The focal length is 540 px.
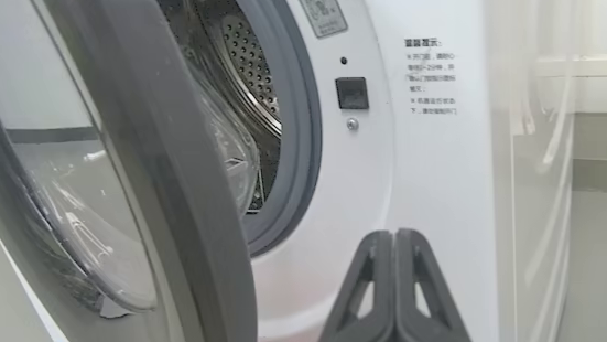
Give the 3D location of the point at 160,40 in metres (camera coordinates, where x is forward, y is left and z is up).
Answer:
(0.214, 0.055, 0.050)

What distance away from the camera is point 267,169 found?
43.6cm

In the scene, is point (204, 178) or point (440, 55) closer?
point (204, 178)

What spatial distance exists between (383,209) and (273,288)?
15.1 cm

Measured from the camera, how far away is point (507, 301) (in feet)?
1.167

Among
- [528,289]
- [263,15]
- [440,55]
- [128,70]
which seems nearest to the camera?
[128,70]

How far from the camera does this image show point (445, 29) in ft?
0.922

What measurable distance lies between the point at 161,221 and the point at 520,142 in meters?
0.247

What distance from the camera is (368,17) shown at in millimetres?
311

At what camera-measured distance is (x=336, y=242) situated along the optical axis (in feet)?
1.339

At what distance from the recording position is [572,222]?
87.3 centimetres

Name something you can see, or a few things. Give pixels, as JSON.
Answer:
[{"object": "door", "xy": [57, 127]}]

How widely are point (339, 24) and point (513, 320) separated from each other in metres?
0.242

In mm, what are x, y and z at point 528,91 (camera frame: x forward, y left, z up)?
(363, -158, 56)

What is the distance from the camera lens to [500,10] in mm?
289

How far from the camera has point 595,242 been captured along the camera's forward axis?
2.689 feet

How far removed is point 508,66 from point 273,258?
0.807ft

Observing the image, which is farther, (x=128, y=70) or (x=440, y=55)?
(x=440, y=55)
